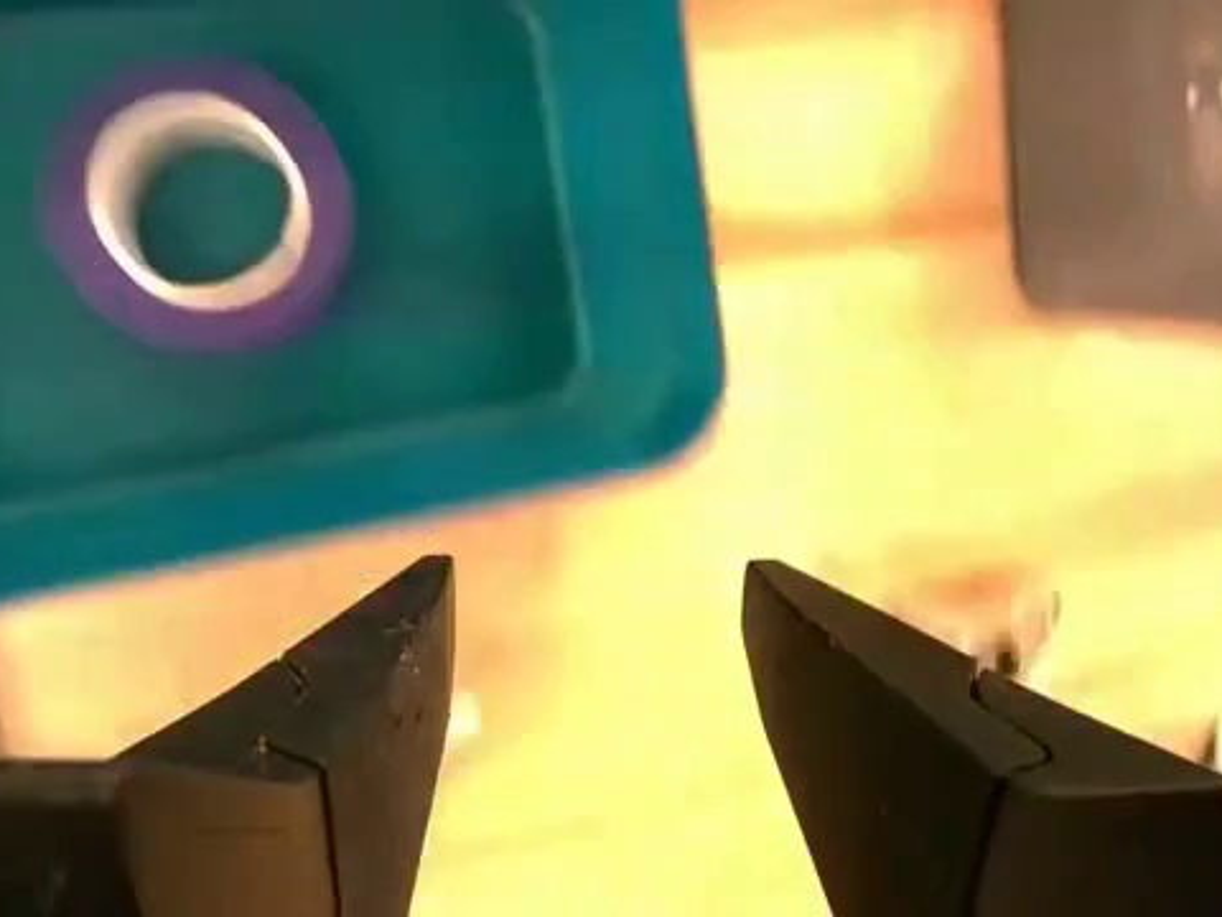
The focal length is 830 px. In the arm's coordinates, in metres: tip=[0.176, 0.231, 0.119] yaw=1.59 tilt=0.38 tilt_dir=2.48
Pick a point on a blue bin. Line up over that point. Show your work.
Blue bin: pixel (596, 281)
Where the gripper would land: (460, 514)
Gap right in the picture ≈ 0.034 m
Gap up in the picture ≈ 0.061 m
Picture right, in the arm's axes = (cos(yaw), sin(yaw)) = (cos(1.59), sin(1.59)) = (-0.019, 1.000)
Picture up, in the arm's axes = (-sin(yaw), cos(yaw)) = (-1.000, -0.019)
Move = gap right × picture right + gap up × picture up = 0.034 × (-0.019, 1.000) + 0.061 × (-1.000, -0.019) = (-0.062, 0.033) m
Goal = tip + move = (0.176, 0.231) + (-0.062, 0.033) = (0.114, 0.264) m
Distance to move = √((-0.062)² + 0.033²) = 0.070 m
Lined up to begin with (within 0.02 m)? 0.070 ≥ 0.02, so no
